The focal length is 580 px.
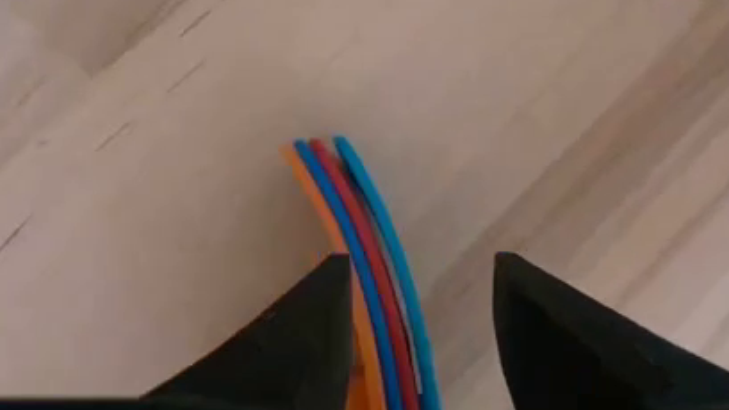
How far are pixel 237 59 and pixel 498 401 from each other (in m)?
0.132

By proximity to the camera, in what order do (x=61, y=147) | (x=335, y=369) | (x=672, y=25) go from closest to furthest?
(x=335, y=369) < (x=61, y=147) < (x=672, y=25)

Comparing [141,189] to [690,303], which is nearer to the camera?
[141,189]

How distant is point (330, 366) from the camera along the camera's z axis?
0.078 metres

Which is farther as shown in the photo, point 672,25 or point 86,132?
point 672,25

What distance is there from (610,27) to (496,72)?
0.130ft

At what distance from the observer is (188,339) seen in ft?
0.554

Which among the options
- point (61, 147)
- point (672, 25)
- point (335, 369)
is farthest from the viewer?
point (672, 25)

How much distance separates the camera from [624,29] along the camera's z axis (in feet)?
0.575

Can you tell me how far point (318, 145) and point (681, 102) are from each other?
118 millimetres

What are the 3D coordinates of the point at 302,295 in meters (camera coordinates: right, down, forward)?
(-0.009, 0.013, 0.086)

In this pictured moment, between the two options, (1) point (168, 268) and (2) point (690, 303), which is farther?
(2) point (690, 303)

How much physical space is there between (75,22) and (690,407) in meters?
0.160

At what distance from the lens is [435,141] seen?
17.1cm

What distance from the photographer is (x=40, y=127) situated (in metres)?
0.154

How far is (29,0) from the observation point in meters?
0.149

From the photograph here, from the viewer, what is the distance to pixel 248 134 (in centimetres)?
16.3

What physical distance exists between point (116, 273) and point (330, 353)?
10.7 cm

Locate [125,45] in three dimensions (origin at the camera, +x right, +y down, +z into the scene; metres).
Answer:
(-0.065, -0.043, 0.155)

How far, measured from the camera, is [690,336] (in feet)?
0.637

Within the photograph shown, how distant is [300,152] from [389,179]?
3.1 cm

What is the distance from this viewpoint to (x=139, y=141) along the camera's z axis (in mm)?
159

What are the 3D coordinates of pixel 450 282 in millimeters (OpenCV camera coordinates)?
(26, 24, 178)
